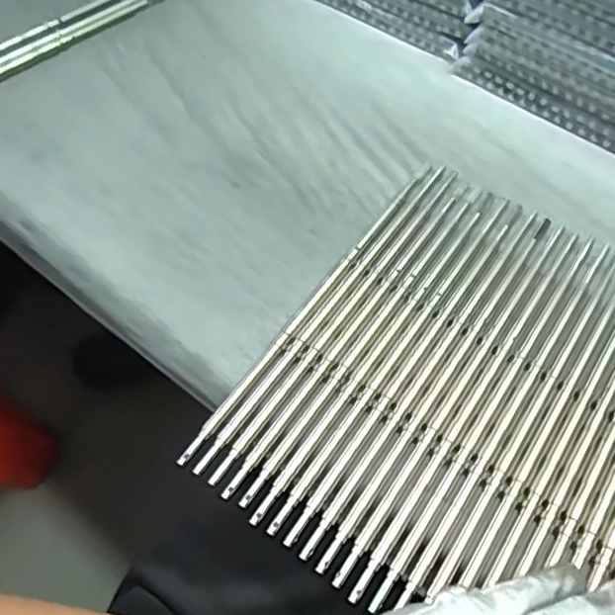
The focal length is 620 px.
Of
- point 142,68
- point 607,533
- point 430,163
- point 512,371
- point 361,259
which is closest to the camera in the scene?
point 607,533

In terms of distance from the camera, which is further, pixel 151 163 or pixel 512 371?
pixel 151 163

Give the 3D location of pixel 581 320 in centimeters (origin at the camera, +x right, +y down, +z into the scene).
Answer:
(16.4, 0.8, 37.2)

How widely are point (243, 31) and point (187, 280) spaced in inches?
9.71

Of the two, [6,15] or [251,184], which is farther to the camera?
[6,15]

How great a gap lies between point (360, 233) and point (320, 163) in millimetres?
70

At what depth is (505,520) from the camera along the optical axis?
0.311m

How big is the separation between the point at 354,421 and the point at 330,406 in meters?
0.015

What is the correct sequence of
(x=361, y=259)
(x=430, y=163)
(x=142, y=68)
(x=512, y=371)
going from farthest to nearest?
(x=142, y=68)
(x=430, y=163)
(x=361, y=259)
(x=512, y=371)

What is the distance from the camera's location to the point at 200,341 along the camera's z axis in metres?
0.370

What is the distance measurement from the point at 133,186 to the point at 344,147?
151mm

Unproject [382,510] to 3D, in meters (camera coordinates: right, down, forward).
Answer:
(0.038, 0.102, 0.314)

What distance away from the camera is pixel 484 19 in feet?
1.471

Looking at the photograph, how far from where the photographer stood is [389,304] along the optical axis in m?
0.377

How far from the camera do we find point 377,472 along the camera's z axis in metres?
0.324

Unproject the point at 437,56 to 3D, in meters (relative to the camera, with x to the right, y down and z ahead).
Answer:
(0.107, -0.207, 0.514)

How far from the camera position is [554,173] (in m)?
0.441

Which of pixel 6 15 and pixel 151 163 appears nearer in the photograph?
pixel 151 163

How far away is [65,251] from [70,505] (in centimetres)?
88.0

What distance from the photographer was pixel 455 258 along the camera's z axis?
0.396 meters

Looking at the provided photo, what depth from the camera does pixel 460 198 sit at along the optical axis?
42.4 centimetres

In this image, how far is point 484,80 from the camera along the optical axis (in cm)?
48.4

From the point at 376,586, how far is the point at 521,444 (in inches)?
4.20
